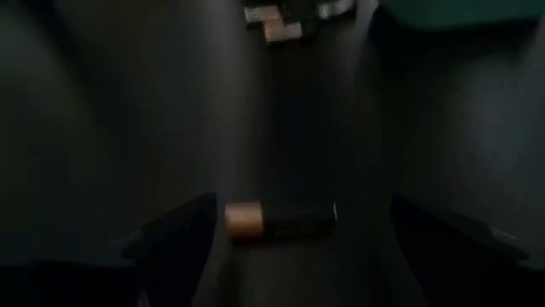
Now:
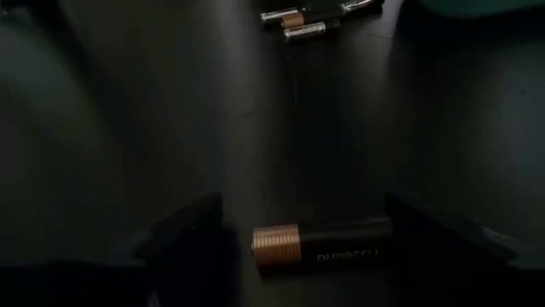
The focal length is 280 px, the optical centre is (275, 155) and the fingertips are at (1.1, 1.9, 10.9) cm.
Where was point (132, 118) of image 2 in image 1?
[126, 117]
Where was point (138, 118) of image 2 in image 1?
[132, 117]
